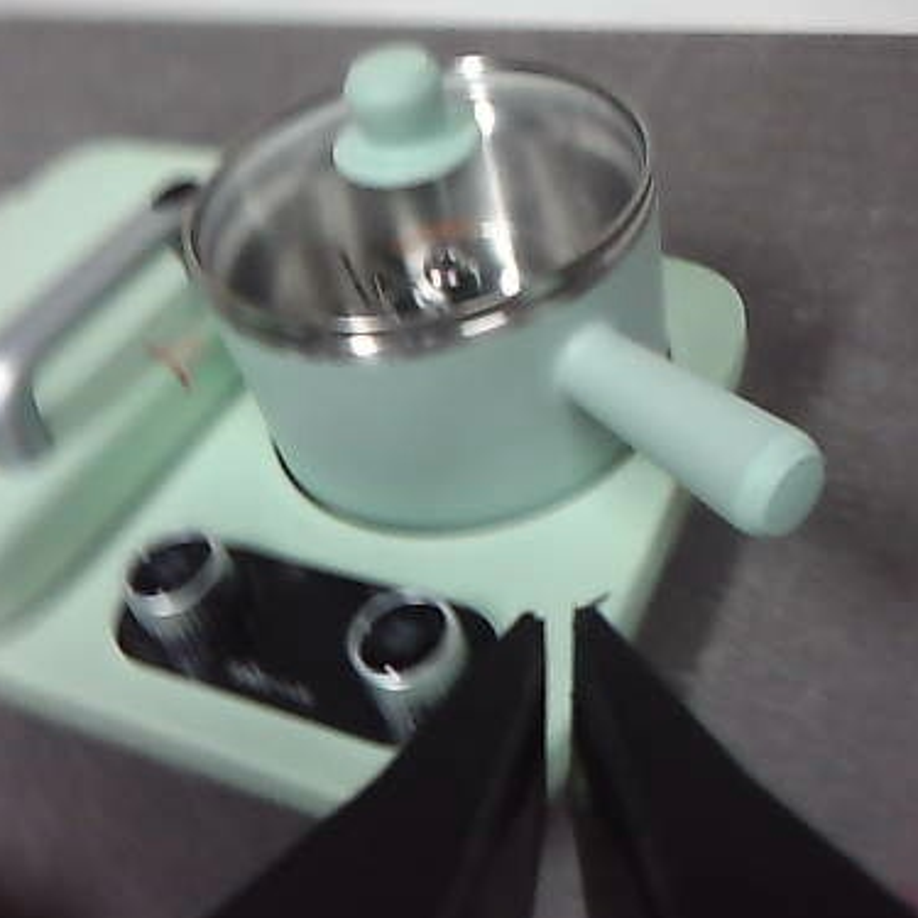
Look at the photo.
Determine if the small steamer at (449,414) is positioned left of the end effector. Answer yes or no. Yes
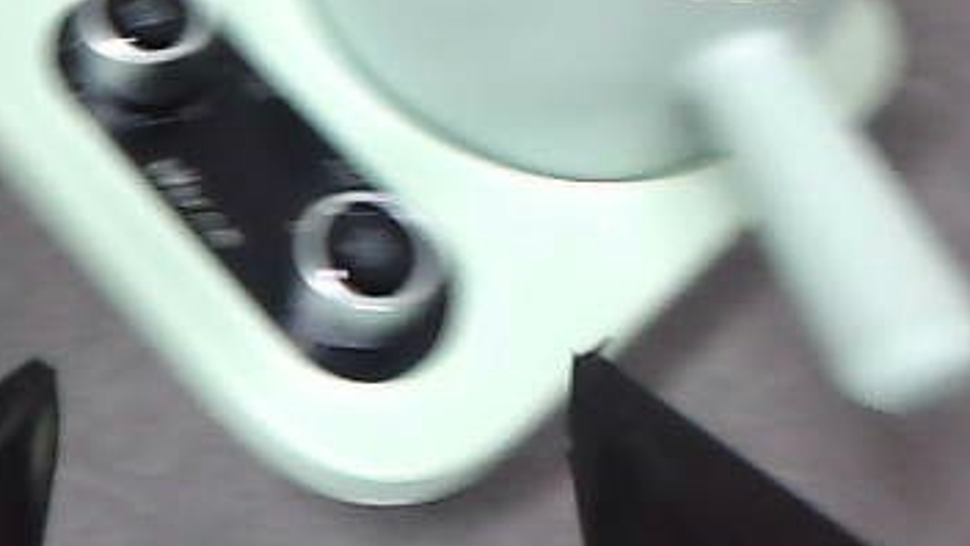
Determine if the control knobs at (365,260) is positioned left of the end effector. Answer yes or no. No
